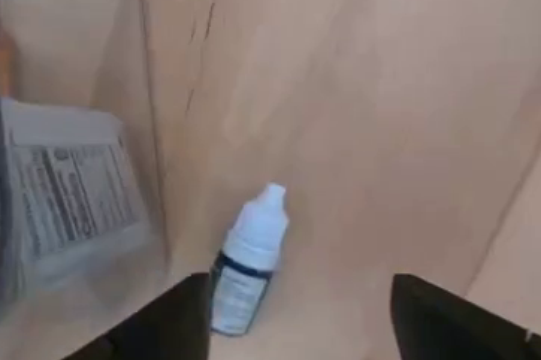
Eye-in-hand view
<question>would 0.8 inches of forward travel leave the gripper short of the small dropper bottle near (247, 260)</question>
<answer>Yes</answer>
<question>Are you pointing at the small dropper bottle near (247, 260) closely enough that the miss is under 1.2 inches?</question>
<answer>Yes</answer>
